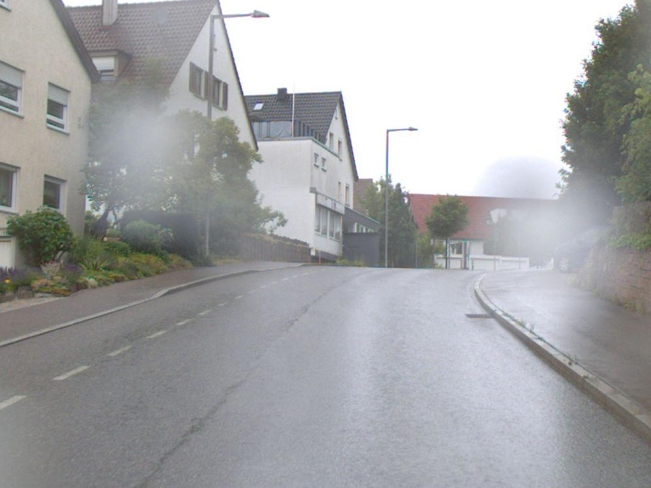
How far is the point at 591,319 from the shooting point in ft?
56.7

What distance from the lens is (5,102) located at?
1170 inches

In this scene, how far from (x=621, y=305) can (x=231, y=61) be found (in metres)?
33.0

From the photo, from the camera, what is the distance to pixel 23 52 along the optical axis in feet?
99.6

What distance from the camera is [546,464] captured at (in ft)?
23.4

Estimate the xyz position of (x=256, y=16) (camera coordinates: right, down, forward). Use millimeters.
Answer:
(-2294, -7207, 35361)

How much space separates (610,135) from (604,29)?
4402 mm

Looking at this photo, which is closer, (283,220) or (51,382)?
(51,382)

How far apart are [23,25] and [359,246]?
1414 inches

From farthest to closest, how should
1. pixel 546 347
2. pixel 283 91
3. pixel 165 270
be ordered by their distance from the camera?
pixel 283 91 > pixel 165 270 > pixel 546 347

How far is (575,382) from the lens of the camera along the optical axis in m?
10.8

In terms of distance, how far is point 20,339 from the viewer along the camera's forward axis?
46.0 ft

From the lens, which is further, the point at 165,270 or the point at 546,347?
the point at 165,270

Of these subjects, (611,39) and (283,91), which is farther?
(283,91)

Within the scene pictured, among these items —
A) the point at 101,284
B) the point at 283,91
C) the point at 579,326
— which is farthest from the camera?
the point at 283,91

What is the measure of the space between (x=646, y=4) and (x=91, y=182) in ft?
67.9

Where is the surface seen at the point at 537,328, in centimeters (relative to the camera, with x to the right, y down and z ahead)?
(315, 120, 1563)

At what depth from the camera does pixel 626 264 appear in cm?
2015

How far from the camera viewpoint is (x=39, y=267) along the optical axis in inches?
1015

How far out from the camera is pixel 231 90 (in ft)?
164

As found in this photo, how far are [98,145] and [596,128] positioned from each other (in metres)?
17.4

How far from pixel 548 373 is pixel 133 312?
29.6ft

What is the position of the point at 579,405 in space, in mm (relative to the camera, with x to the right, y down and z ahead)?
(2324, 1409, 9570)
